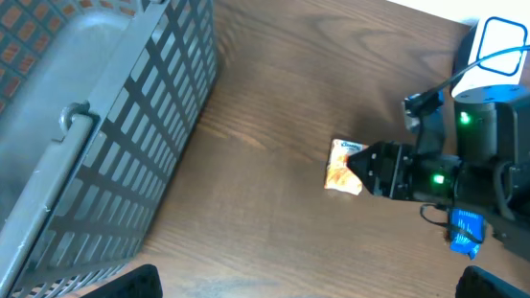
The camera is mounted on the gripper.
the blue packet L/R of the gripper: Right.
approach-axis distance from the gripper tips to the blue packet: 289mm.
